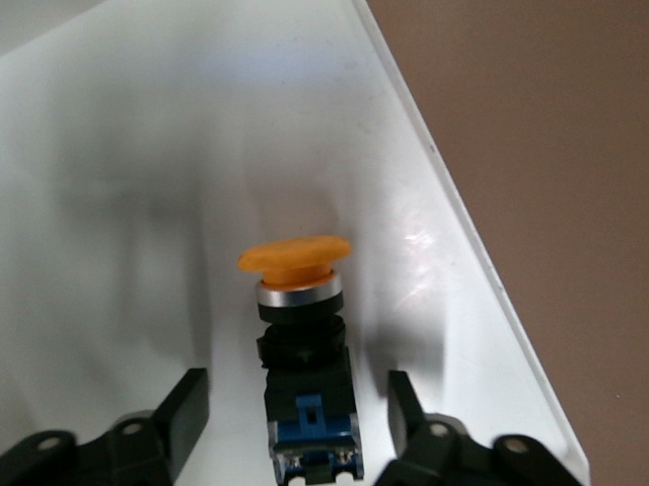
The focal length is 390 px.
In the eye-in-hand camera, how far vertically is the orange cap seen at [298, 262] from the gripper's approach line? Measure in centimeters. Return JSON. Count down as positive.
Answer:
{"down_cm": -5.8}
